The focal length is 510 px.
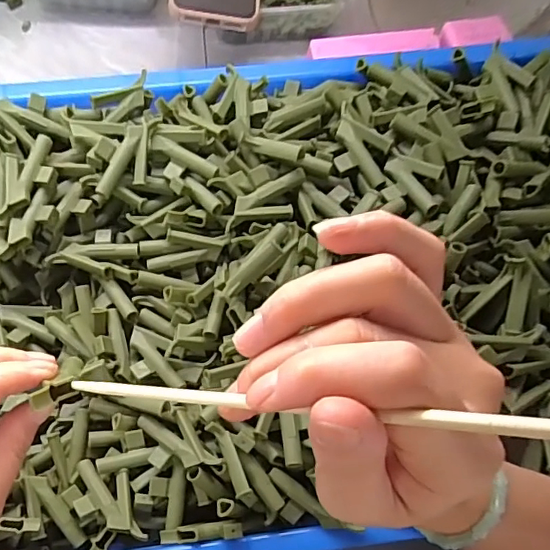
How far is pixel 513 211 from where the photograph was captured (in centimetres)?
41.3

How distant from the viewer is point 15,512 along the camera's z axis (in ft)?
0.93

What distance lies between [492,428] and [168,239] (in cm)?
28.3

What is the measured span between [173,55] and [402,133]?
1.090 ft

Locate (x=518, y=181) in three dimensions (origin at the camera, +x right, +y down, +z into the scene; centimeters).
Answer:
(17.3, -5.9, 43.2)

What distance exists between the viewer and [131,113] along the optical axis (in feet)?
1.37

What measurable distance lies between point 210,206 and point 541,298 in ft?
0.76

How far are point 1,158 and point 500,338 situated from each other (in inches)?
14.50

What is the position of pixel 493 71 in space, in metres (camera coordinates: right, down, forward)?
(0.163, -0.147, 0.475)

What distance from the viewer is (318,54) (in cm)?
48.9

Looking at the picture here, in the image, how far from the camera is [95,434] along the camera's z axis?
1.072 feet

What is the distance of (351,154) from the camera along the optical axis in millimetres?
405

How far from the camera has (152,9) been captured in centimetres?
57.9

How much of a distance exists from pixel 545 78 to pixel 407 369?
431mm

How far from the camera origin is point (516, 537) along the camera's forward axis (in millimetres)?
238

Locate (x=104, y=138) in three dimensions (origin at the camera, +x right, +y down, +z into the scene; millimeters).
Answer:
(-121, -88, 367)

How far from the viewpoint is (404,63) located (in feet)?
1.55
